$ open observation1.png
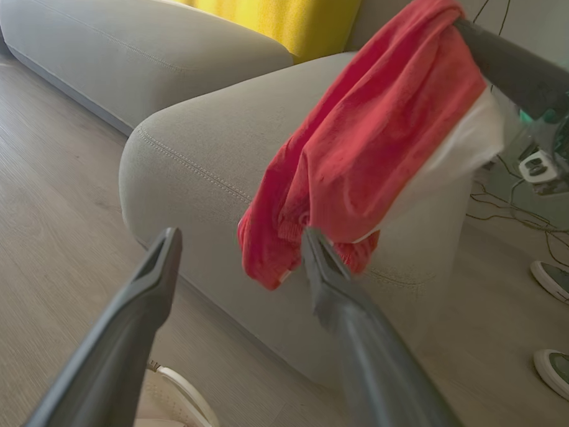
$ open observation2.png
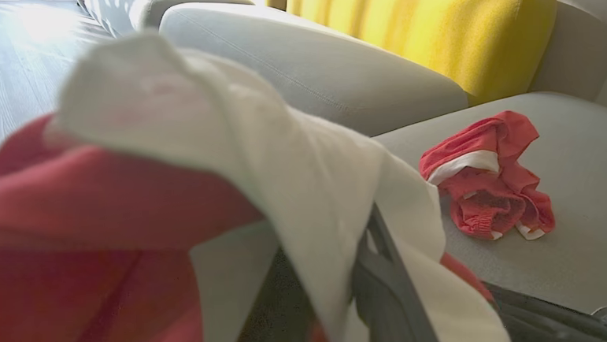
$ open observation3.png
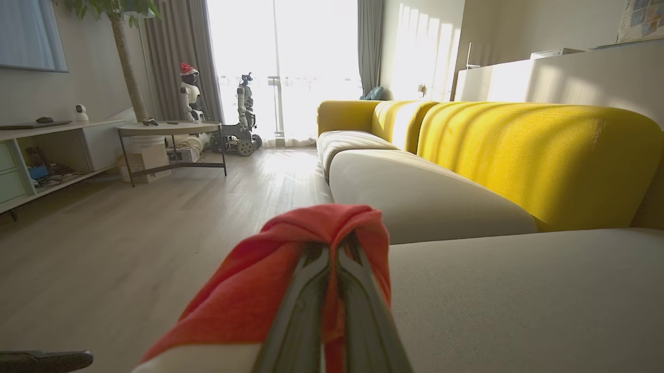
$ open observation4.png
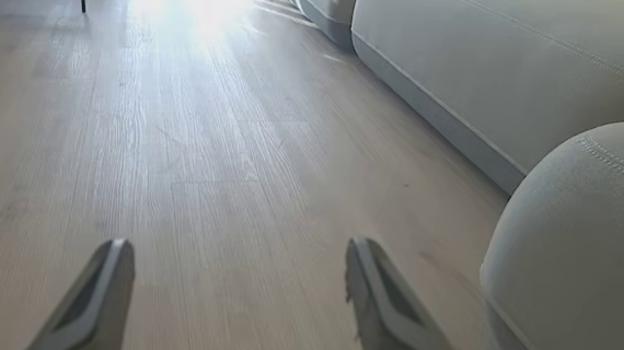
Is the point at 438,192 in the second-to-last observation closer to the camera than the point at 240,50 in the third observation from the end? Yep.
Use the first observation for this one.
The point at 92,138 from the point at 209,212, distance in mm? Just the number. 731
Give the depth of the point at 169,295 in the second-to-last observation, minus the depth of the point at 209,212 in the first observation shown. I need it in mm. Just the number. 458
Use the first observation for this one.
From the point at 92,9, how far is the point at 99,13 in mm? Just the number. 48
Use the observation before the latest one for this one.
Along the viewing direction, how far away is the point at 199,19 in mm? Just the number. 3106
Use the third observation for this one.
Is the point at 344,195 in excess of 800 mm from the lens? Yep.
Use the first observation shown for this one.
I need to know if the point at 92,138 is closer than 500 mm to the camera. Nope.
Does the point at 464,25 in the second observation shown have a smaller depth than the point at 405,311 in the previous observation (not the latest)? Nope.
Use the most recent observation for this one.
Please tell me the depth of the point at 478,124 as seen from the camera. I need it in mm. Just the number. 1074
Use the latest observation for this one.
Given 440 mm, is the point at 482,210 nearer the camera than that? Nope.
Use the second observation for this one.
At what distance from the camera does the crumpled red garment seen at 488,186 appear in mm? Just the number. 445
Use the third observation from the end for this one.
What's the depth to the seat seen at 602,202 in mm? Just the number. 535
